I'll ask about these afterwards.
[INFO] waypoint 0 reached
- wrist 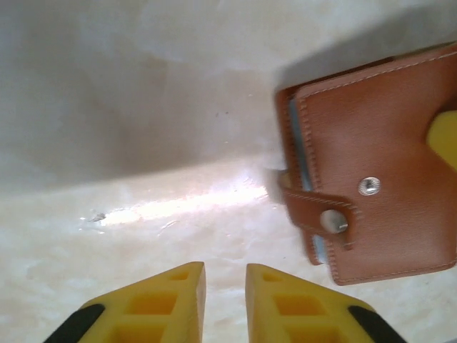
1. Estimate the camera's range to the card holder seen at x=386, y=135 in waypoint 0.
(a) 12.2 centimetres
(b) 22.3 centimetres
a
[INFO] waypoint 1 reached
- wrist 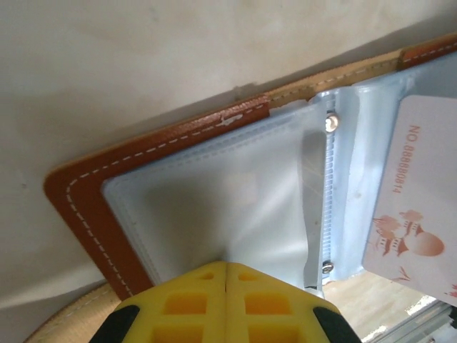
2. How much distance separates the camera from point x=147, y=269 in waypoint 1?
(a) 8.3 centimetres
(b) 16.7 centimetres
a
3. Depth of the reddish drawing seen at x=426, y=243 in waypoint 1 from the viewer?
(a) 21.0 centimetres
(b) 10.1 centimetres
b
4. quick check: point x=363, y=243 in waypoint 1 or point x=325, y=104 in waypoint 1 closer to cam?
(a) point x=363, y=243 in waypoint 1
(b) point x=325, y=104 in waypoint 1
b
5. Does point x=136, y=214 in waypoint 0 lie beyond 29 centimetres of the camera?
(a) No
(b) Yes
a
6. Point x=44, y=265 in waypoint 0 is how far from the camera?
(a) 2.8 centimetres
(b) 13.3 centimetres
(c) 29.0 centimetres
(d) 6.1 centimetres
b
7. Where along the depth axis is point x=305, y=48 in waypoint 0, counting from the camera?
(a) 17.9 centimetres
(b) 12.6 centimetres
b
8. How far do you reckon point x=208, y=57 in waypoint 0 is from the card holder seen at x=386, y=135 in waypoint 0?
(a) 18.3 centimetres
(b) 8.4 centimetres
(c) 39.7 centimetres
b
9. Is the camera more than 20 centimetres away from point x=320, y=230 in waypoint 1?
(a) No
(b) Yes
a
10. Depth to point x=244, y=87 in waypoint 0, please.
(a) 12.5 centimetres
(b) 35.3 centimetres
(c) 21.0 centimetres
a
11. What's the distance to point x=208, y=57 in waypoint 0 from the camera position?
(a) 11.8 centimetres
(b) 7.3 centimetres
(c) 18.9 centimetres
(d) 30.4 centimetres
a
